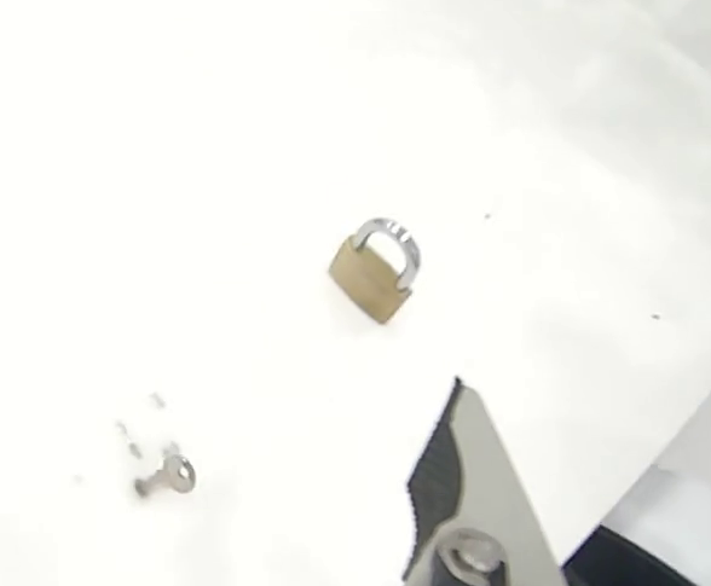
(1) If I drew a straight line from the surface at (674, 25) to the surface at (84, 463), how long would it be? Measure in centimetres. Return JSON.
Solution: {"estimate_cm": 55.0}
(2) If I drew a straight line from the surface at (308, 500) to the surface at (322, 494), how long would it be? Measure in centimetres. Return JSON.
Solution: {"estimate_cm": 0.8}
(3) If I drew a straight line from the surface at (300, 381) to the surface at (329, 257), how long would it be? Measure in centimetres. Return JSON.
Solution: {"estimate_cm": 8.1}
(4) I'm trying to tell which is farther from the camera, the surface at (84, 463) or the surface at (329, 257). Return JSON.
Solution: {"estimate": "surface at (329, 257)"}
(5) Guess how far the surface at (327, 439) is from the lens. Measure in centimetres. Return JSON.
Solution: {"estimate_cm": 30.7}
(6) From this vantage point, how far off is the surface at (322, 494)? Measure in centimetres. Return JSON.
Solution: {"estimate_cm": 29.2}
